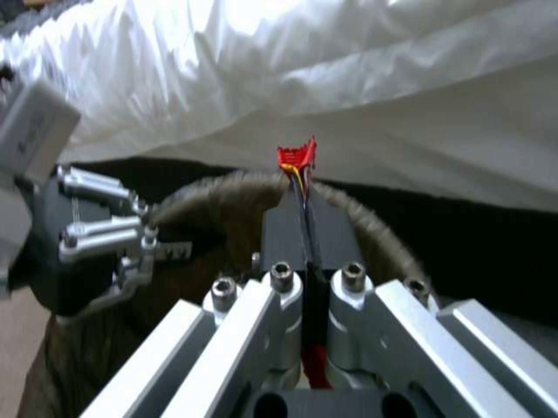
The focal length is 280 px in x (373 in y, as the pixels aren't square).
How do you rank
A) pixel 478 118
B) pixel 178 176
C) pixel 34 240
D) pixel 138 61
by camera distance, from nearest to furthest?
pixel 34 240, pixel 478 118, pixel 138 61, pixel 178 176

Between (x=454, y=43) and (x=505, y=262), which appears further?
(x=505, y=262)

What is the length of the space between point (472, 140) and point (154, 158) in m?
0.51

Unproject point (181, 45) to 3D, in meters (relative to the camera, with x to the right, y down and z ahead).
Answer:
(-0.131, -0.162, 0.376)

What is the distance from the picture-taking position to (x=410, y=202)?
372mm

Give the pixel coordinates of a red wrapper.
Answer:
(298, 157)

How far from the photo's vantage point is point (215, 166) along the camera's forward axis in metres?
0.49

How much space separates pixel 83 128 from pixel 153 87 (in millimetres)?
214

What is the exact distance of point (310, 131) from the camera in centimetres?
37.4

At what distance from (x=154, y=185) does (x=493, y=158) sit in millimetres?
579

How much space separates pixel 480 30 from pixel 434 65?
0.04 metres

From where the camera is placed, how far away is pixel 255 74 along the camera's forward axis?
318 millimetres

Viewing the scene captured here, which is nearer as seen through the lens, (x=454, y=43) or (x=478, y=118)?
(x=454, y=43)

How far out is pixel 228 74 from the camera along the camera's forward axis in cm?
34.0

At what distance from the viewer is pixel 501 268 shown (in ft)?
1.16

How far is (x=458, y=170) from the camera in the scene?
0.31 m

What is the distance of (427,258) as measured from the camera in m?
0.39

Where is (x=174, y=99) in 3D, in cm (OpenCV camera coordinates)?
(-15.1, -11.6, 40.4)
